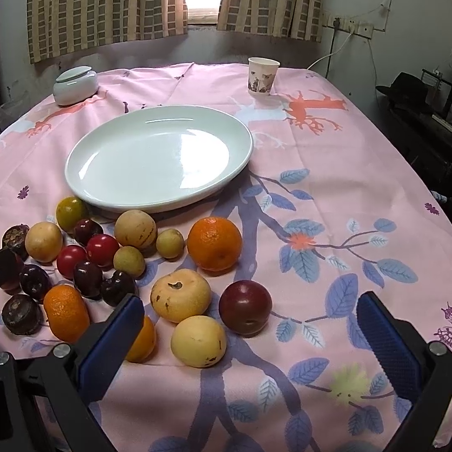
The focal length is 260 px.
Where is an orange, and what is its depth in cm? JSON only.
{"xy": [214, 244], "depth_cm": 20.0}
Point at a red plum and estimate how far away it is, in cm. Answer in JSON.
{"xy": [245, 307], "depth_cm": 16.7}
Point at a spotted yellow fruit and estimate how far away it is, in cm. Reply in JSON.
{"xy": [181, 295], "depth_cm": 17.2}
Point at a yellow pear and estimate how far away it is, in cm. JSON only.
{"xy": [199, 340], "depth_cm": 14.7}
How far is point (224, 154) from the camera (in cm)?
33.9
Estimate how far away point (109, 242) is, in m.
0.204
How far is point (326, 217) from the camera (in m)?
0.275
